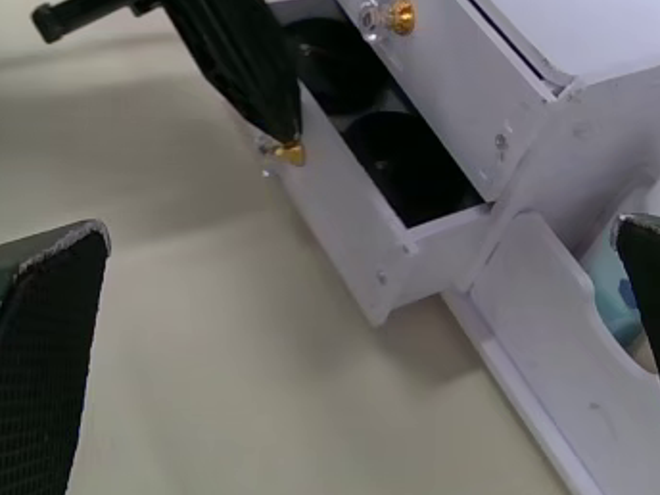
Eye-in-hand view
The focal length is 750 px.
**Question:** Camera-to-point <152, 261> range? Roughly is fine.
**Answer:** 11 in

**Question:** Camera-to-point <91, 315> range? Roughly is fine.
**Answer:** 4 in

**Question:** Camera-to-point <419, 238> range? Roughly is fine.
**Answer:** 10 in

**Question:** Camera-to-point <490, 380> range? Roughly is fine.
**Answer:** 12 in

**Question:** Camera-to-point <409, 79> range? Roughly is fine.
**Answer:** 11 in

**Question:** Camera-to-point <655, 494> range? Roughly is fine.
**Answer:** 10 in

**Question:** Is point <434, 409> out past 30 in from the camera?
**Answer:** no

